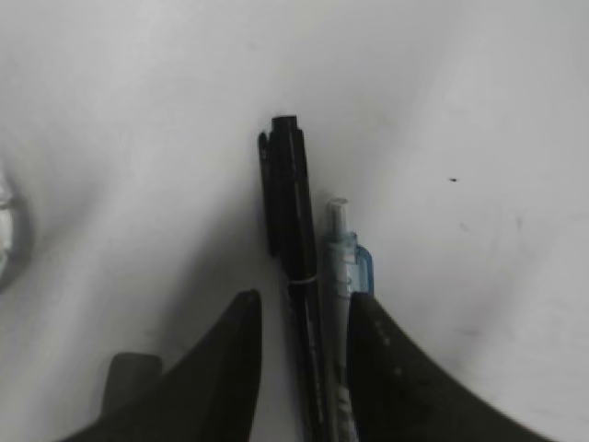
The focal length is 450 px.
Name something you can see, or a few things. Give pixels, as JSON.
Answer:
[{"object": "clear pen", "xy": [340, 259]}]

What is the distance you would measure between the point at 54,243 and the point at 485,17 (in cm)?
14.6

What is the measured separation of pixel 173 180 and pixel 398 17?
83 millimetres

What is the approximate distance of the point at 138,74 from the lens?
0.419 feet

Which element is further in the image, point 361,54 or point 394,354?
point 361,54

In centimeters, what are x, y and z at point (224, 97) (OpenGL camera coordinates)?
(-2.1, 3.1, -13.2)

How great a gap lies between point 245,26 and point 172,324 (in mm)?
93

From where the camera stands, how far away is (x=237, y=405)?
0.280ft

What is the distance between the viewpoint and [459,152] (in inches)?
5.79

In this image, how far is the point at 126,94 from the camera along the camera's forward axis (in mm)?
128

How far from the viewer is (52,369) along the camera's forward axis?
14.0 centimetres

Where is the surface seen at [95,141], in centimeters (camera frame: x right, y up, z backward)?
(-5.7, 1.8, -12.9)

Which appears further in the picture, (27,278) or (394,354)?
(27,278)

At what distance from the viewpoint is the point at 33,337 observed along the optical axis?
0.137m

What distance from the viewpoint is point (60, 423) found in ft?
0.472

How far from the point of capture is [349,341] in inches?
4.51

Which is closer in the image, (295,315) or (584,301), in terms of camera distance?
(295,315)

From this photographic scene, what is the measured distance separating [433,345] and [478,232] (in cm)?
4.3
